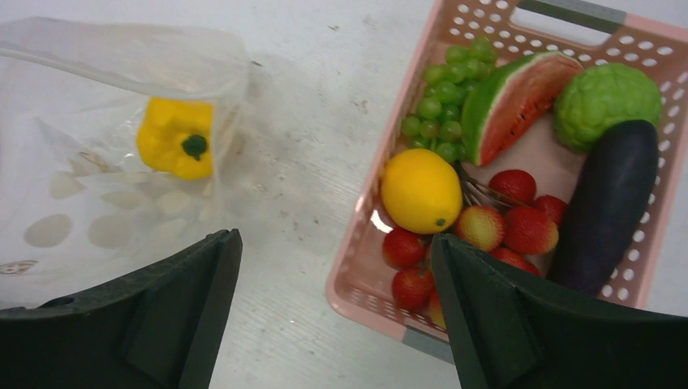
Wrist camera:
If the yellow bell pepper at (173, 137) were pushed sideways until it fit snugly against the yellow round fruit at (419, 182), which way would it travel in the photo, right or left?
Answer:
right
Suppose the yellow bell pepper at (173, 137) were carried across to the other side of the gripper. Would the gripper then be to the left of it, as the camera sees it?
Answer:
yes
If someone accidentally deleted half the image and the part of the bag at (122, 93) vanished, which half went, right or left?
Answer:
left
